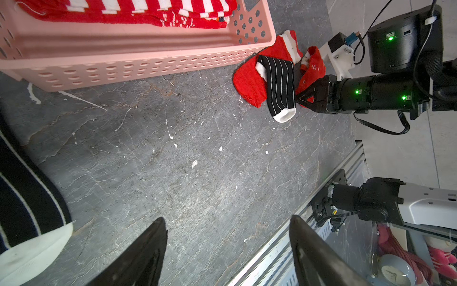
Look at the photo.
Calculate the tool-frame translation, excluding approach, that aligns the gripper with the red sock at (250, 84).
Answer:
4.3 centimetres to the right, 3.3 centimetres up
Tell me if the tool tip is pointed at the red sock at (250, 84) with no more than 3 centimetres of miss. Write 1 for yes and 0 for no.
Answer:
0
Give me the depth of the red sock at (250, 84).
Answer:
31.4 centimetres
